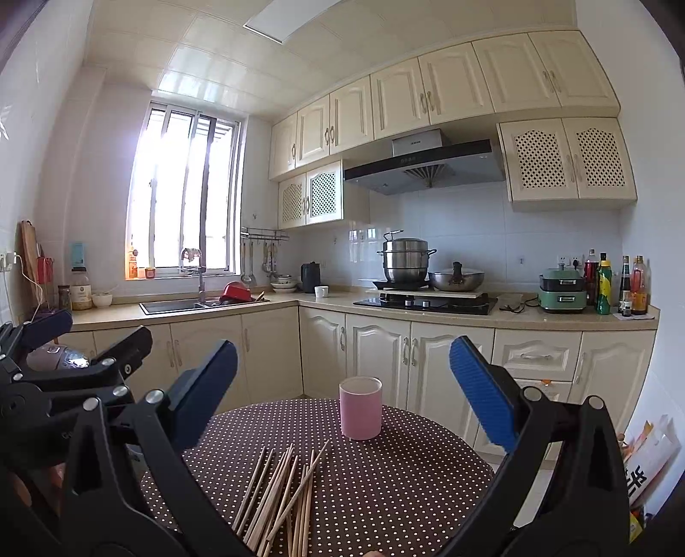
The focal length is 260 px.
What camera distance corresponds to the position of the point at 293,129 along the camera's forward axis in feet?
6.58

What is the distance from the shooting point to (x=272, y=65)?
136.7cm

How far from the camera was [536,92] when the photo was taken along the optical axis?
0.84 m

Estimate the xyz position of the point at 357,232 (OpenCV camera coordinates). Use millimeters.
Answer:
(107, -264, 2156)

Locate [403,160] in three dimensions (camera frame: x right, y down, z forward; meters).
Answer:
(0.313, -0.549, 1.307)

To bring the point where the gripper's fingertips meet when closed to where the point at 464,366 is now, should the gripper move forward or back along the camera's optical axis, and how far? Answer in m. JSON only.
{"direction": "back", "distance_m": 0.034}

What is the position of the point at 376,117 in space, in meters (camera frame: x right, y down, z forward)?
(0.206, -0.924, 1.471)

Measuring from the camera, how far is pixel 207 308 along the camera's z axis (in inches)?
51.60

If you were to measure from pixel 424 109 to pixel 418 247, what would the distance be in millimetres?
799

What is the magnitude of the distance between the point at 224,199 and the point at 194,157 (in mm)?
448

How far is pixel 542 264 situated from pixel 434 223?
0.78 m

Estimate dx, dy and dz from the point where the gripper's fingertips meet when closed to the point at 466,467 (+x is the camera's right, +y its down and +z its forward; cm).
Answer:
(19.8, 29.5, 17.2)

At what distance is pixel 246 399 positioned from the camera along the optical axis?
54.47 inches

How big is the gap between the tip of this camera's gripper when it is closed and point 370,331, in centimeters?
128.1

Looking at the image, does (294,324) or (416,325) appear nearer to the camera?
(416,325)

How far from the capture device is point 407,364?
1220 mm

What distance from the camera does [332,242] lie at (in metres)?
2.33

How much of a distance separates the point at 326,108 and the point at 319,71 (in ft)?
1.04

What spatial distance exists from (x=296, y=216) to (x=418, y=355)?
149.0 cm

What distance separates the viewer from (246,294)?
1.65 metres

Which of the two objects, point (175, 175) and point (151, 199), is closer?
point (151, 199)

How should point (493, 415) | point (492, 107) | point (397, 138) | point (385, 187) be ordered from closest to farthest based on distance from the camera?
1. point (493, 415)
2. point (492, 107)
3. point (397, 138)
4. point (385, 187)

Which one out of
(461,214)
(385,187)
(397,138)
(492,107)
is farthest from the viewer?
(385,187)

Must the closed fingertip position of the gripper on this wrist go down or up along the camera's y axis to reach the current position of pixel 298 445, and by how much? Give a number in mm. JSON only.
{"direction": "down", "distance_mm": 298}

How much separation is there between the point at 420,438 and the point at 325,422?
198mm

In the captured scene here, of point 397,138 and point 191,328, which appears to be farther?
point 397,138

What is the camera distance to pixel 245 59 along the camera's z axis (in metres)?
1.25
